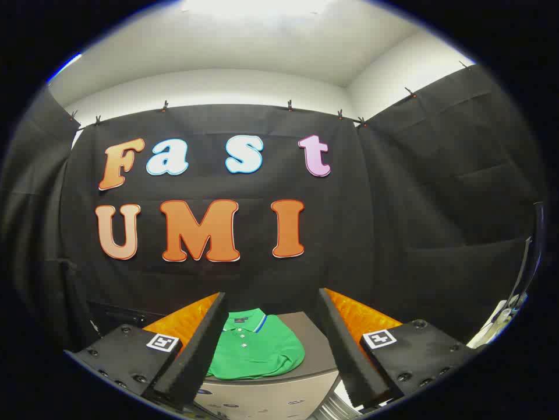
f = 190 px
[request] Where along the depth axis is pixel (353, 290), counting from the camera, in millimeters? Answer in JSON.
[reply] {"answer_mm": 970}
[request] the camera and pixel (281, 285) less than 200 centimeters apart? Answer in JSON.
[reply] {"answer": true}
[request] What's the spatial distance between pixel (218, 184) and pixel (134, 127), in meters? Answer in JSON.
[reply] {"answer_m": 0.706}
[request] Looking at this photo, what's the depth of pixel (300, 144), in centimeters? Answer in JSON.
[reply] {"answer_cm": 100.6}
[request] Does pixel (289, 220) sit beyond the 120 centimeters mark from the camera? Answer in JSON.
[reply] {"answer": false}
